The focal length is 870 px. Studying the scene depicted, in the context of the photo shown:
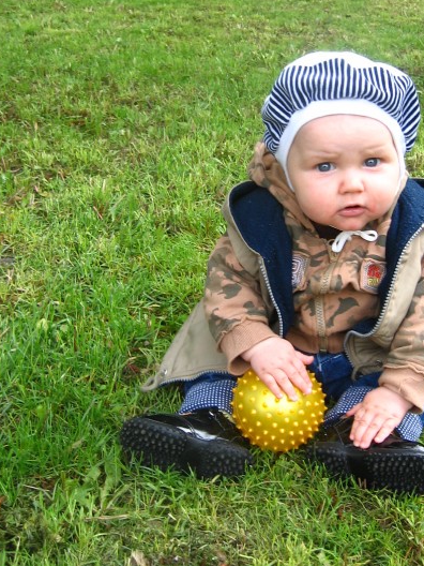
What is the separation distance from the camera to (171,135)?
4.59 m

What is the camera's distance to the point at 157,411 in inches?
103

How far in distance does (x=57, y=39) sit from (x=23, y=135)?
2.17 meters

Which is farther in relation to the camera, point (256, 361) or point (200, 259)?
point (200, 259)

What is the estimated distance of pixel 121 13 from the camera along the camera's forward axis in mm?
7600

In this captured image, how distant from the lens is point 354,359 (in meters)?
2.49

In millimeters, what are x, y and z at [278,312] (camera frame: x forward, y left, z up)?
(2420, -185, -81)

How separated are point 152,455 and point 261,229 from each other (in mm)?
671

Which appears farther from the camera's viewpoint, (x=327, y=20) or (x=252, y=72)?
(x=327, y=20)

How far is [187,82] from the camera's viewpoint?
5.45 meters

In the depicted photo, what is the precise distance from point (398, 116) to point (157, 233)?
1539mm

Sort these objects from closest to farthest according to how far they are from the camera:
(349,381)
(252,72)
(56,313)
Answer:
(349,381), (56,313), (252,72)

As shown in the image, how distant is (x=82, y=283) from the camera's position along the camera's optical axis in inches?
127

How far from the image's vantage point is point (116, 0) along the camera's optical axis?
8.26 m

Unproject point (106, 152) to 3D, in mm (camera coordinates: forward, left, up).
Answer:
(4394, 531, 656)

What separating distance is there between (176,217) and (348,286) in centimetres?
142

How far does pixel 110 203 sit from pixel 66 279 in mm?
680

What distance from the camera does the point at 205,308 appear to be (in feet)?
8.28

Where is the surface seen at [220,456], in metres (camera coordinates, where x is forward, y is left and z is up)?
(2.28, -0.02, -0.45)

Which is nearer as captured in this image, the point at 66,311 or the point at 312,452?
the point at 312,452

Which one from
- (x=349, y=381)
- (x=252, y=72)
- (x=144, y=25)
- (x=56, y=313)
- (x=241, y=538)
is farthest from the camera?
(x=144, y=25)

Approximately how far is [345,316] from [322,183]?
1.42 ft

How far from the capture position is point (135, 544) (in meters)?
2.11
